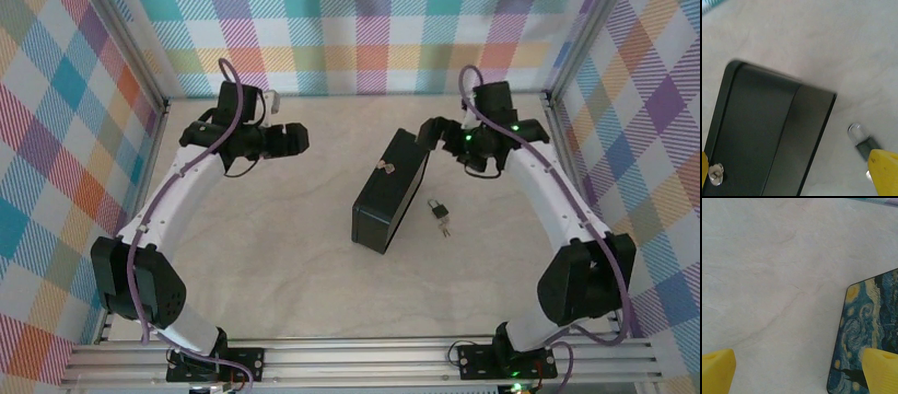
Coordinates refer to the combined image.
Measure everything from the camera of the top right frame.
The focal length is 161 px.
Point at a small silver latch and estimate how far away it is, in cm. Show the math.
Location: (716, 174)
Edges: (715, 164), (715, 185)
Apparent size = 185 − 164 = 21 px
Actual size ≈ 2.3 cm
Depth = focal length × actual size ÷ apparent size = 161 × 2.3 ÷ 21 = 17.6 cm
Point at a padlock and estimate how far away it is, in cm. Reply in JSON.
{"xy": [863, 140], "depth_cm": 25.6}
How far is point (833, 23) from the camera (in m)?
0.291
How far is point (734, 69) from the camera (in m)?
0.162
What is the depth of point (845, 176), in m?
0.271
